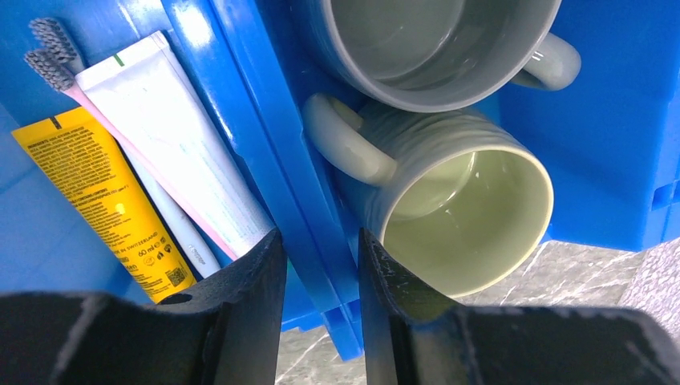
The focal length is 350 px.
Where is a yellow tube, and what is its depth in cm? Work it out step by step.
Location: (66, 142)
Opposite edges: (87, 221), (136, 179)
Size in pixels = sqrt((136 - 87)^2 + (221 - 179)^2) = 65 px
Actual size ≈ 3.8 cm
Distance = focal length * actual size / size in pixels = 350 * 3.8 / 65 = 20.5 cm
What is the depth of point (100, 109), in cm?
17.7
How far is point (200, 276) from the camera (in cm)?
25.4
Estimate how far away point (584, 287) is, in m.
0.355
